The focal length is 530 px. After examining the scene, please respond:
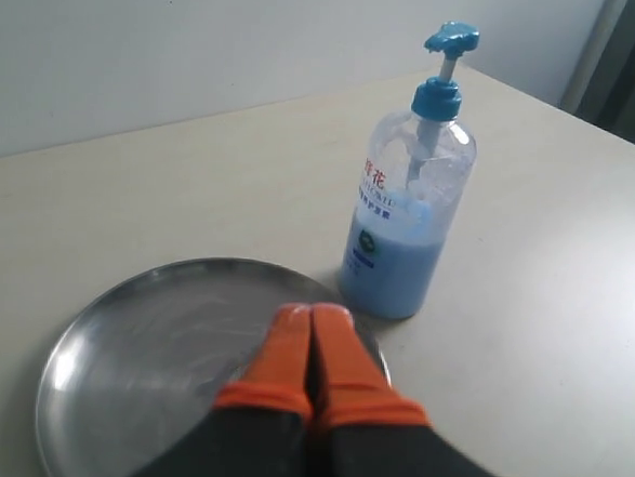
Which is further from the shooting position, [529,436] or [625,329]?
[625,329]

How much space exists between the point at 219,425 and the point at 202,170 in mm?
590

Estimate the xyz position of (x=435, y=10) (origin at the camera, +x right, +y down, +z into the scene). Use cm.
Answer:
(20.5, -39.6, 91.2)

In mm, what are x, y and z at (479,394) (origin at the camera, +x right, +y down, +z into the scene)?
(131, 126, 446)

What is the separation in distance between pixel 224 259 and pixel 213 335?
80 mm

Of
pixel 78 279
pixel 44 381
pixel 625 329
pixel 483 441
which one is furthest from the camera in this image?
pixel 625 329

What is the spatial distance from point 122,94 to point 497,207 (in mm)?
484

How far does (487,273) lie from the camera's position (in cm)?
56.4

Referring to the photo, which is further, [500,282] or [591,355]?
[500,282]

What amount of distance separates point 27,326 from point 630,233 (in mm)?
657

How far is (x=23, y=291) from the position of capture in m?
0.459

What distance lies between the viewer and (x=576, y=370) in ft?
1.572

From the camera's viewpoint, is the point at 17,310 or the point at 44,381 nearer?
the point at 44,381

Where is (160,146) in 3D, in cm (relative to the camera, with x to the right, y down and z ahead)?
(-19.9, -11.7, 66.7)

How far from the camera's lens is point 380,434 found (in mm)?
74

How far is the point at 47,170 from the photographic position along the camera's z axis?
0.596 metres

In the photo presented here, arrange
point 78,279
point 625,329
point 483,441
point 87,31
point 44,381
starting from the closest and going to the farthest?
point 44,381 < point 483,441 < point 78,279 < point 625,329 < point 87,31

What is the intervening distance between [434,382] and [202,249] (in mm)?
250

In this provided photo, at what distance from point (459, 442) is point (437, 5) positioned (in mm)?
751

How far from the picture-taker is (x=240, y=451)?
6.7 cm

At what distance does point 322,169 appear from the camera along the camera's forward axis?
680 millimetres

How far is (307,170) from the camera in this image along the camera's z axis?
2.206ft

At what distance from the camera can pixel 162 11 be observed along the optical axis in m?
0.616
